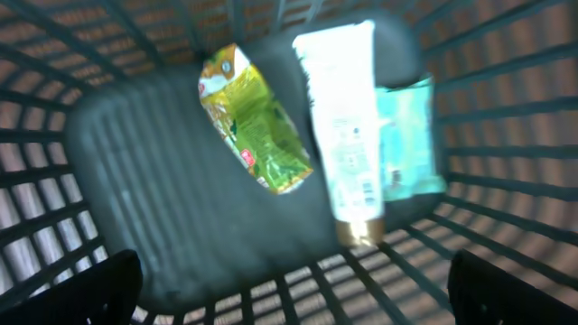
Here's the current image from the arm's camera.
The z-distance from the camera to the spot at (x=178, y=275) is 11.7 inches.
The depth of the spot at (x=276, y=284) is 11.3 inches.
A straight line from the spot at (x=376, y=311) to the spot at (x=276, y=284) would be 4.1 inches long.
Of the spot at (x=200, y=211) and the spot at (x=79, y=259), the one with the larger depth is the spot at (x=200, y=211).
